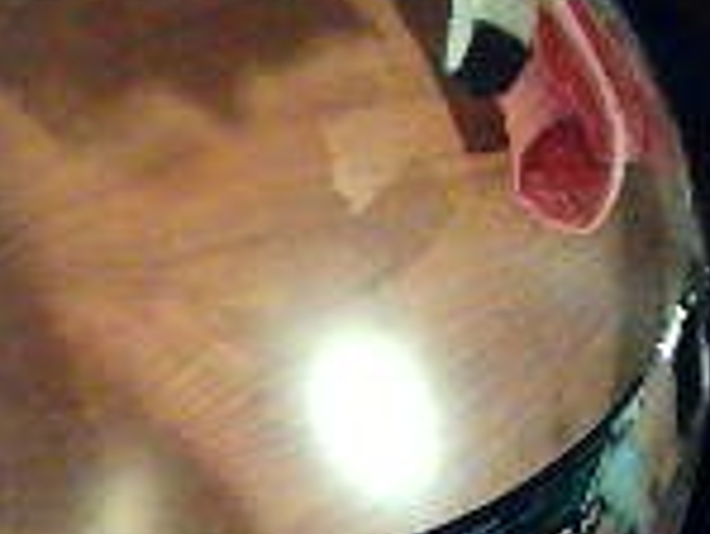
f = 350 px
Input: The point at column 245, row 269 or the point at column 226, row 526, which one's closer?
Output: point at column 245, row 269
Input: The point at column 183, row 483 or the point at column 111, row 445, which one's closer?
Output: point at column 111, row 445
Input: The point at column 359, row 92 or the point at column 45, row 236, which one's closer?
Output: point at column 45, row 236
